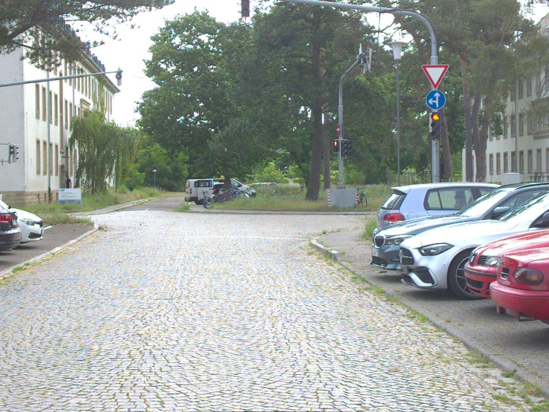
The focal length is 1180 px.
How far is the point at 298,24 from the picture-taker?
61.4 meters

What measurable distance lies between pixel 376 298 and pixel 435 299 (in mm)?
816

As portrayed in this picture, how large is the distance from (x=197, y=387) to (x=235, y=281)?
8894 millimetres

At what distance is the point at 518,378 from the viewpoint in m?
9.52

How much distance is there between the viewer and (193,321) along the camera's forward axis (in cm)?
1249

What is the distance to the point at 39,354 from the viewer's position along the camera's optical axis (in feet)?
34.0

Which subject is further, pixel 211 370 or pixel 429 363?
pixel 429 363

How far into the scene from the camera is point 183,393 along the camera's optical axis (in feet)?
27.4

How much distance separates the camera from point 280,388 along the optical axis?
8.72 m

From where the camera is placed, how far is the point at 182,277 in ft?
59.8

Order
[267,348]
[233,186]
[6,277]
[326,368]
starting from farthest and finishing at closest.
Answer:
[233,186]
[6,277]
[267,348]
[326,368]

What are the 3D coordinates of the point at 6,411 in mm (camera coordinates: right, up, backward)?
(-1786, -1354, -7802)

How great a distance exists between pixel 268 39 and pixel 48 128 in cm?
1797

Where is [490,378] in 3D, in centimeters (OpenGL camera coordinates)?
(176, -140, -960)

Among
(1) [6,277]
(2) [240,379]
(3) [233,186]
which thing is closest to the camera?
(2) [240,379]

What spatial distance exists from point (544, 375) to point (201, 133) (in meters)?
68.3

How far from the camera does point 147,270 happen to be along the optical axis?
19942mm

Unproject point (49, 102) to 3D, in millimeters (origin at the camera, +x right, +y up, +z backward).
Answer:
(-14145, 6466, -73750)

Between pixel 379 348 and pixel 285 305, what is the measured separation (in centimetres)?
340

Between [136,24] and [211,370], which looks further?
[136,24]

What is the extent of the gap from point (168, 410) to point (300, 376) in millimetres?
1655

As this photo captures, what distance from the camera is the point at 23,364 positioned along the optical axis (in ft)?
32.0

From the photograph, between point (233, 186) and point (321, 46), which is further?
point (233, 186)
